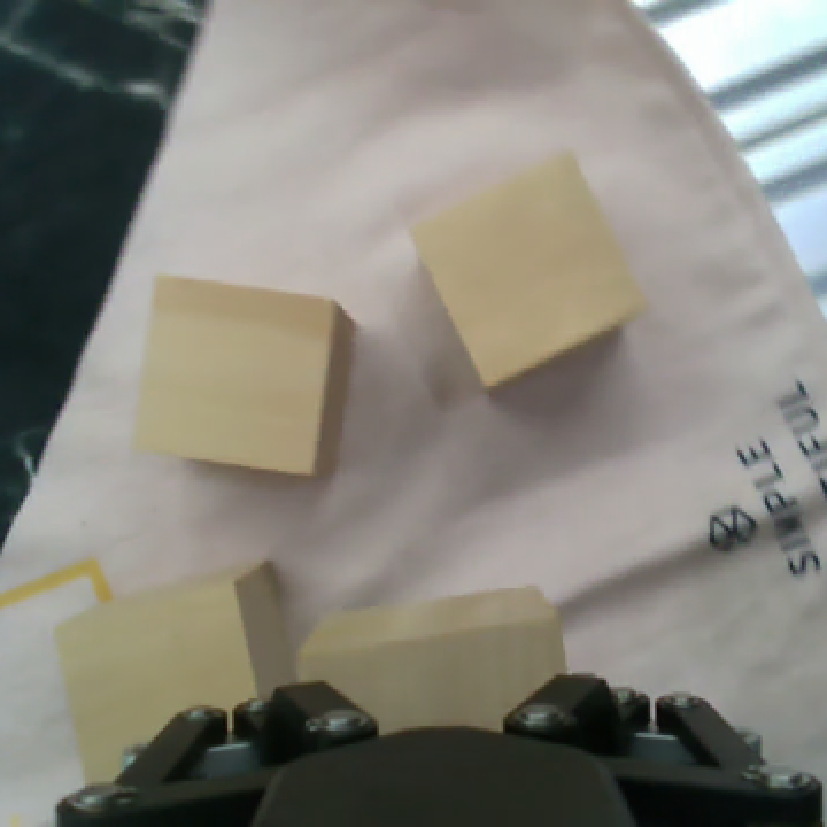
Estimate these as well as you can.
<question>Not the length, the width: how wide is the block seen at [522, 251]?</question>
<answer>5.9 cm.</answer>
